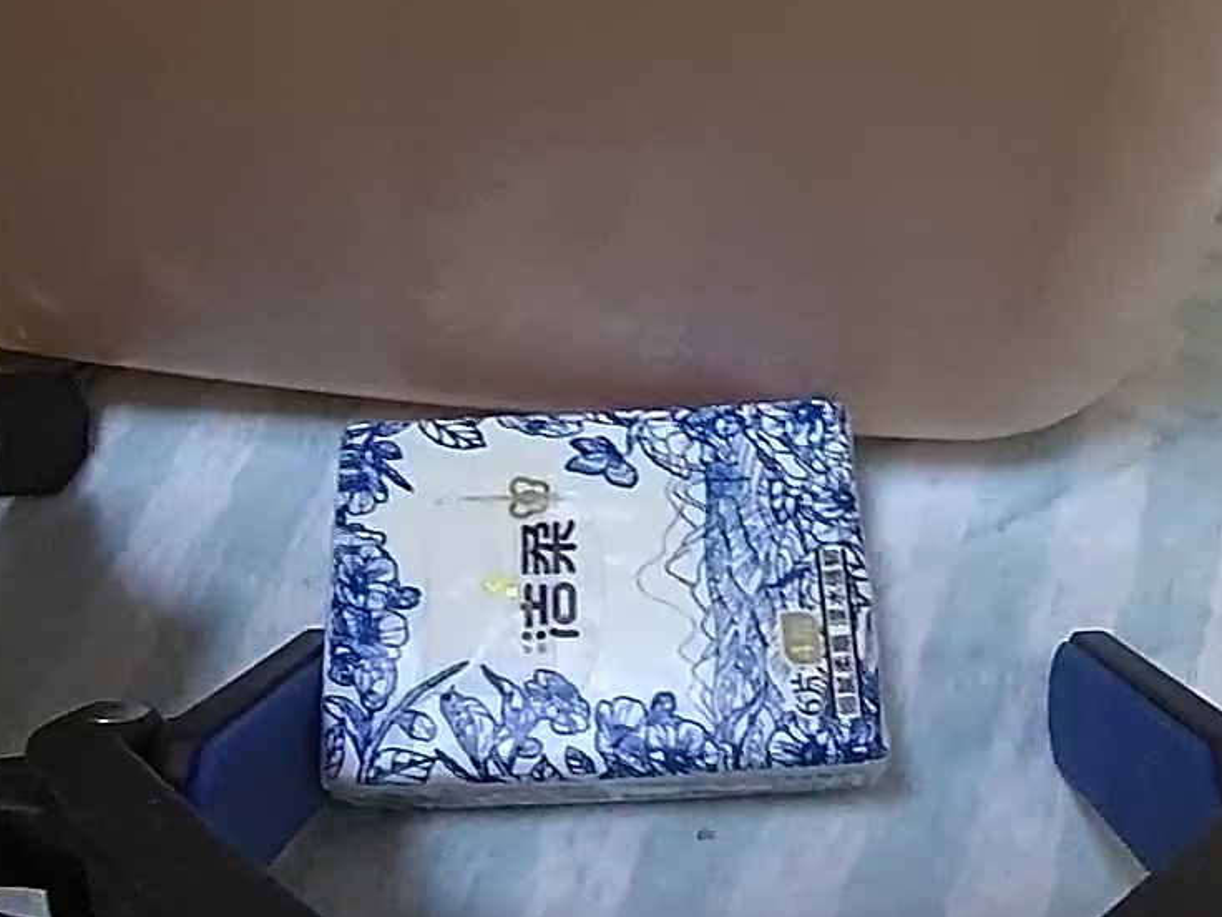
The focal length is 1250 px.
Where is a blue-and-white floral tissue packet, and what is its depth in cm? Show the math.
Location: (601, 602)
Endpoints: (327, 619), (873, 594)
Span in pixels = √((873 − 327)² + (619 − 594)²) = 547 px
True span ≈ 5.7 cm
Distance = focal length × true span / span in pixels = 1250 × 5.7 / 547 = 13.0 cm
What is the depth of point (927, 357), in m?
0.148
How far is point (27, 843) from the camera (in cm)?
7.7
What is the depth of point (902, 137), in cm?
11.7
